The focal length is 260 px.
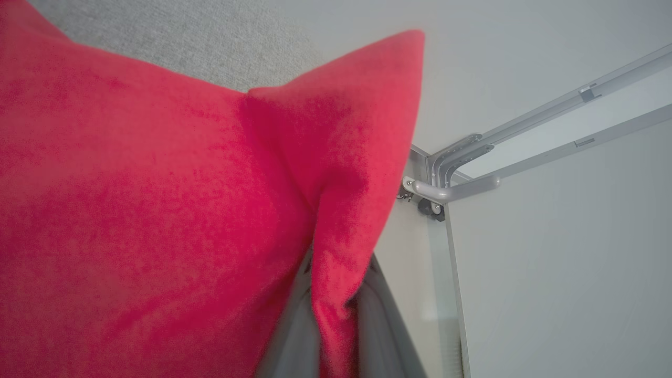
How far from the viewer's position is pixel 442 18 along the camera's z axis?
441mm

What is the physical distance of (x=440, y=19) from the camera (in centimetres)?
44.2

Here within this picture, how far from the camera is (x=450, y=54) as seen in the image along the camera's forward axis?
0.501 metres
